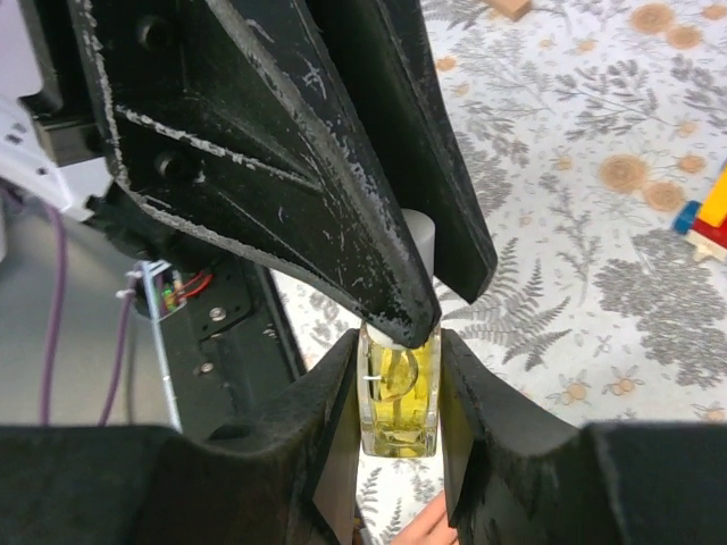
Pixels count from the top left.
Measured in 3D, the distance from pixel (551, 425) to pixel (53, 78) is 0.123 m.
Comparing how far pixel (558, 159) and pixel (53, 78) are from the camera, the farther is pixel (558, 159).
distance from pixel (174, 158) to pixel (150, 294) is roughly 0.490 m
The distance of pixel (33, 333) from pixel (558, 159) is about 0.626 m.
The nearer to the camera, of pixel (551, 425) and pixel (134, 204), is pixel (551, 425).
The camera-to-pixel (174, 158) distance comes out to 0.120 m.
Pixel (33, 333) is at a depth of 0.615 m.
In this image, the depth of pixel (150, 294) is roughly 0.568 m.
